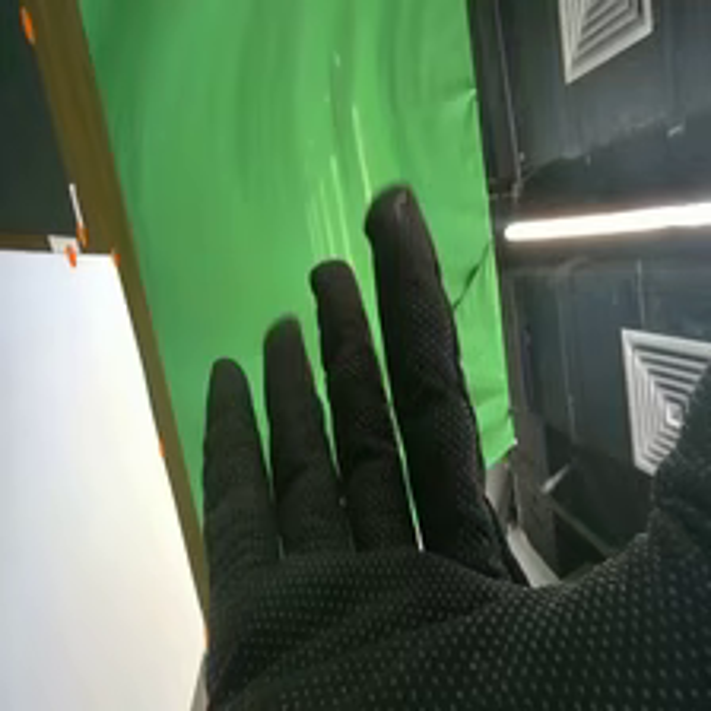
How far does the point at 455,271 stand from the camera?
1166 mm

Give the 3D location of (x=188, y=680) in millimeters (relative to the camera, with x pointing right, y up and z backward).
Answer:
(-181, -196, -378)

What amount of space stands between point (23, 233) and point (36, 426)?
0.09 metres

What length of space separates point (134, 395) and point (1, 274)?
5.75 inches

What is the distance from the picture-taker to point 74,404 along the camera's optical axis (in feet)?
0.94

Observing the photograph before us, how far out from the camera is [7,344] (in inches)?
9.26

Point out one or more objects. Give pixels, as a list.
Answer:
- strip light (611, 223)

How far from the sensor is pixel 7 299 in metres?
0.24

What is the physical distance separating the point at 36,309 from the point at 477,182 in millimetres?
1145

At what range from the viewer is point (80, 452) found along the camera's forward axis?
283 mm

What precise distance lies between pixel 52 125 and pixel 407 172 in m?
0.94

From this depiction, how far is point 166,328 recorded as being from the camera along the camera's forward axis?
1.01 metres

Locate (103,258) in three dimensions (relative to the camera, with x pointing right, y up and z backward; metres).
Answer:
(-0.261, 0.054, -0.363)

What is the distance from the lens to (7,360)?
233mm

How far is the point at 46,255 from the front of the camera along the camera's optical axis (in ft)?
0.93
